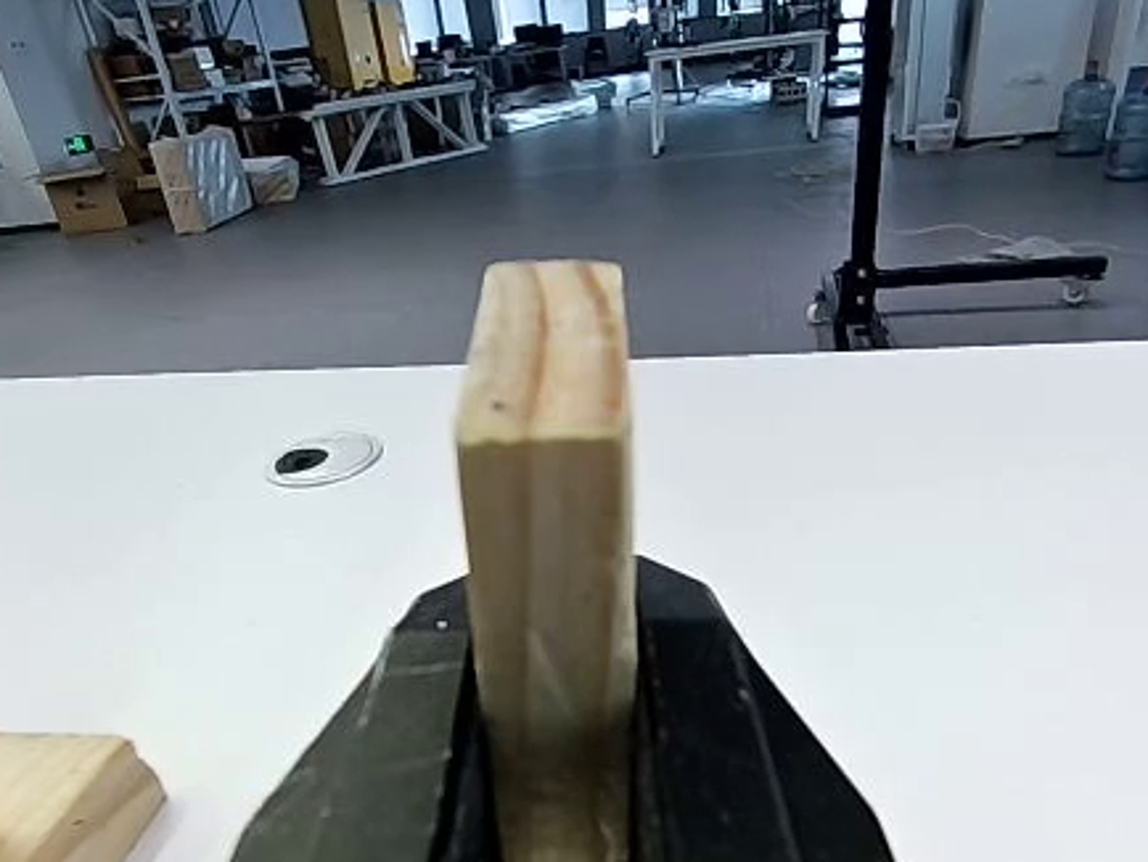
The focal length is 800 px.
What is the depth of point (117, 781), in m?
0.212
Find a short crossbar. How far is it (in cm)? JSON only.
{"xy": [548, 450], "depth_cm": 5.8}
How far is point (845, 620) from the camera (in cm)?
25.5
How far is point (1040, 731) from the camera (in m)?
0.211
